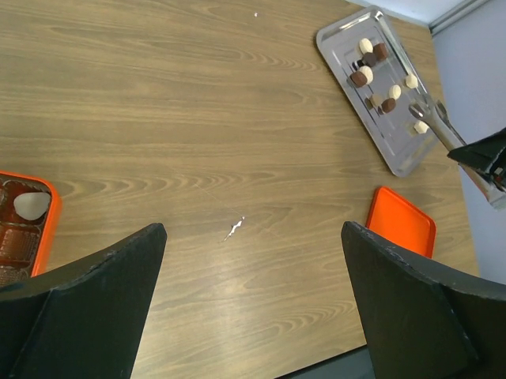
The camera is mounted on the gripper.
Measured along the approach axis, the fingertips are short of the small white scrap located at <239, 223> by 7.3 in.
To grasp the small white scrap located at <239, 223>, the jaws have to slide left.
